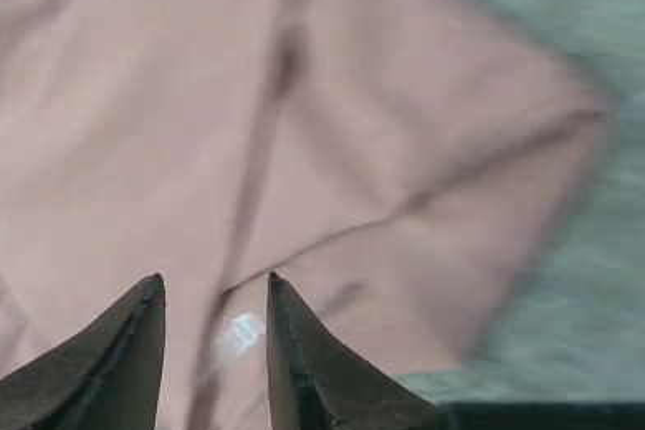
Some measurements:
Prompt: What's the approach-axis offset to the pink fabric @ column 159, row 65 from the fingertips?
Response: Approx. 114 mm.

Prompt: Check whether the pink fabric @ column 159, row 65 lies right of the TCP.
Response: No.

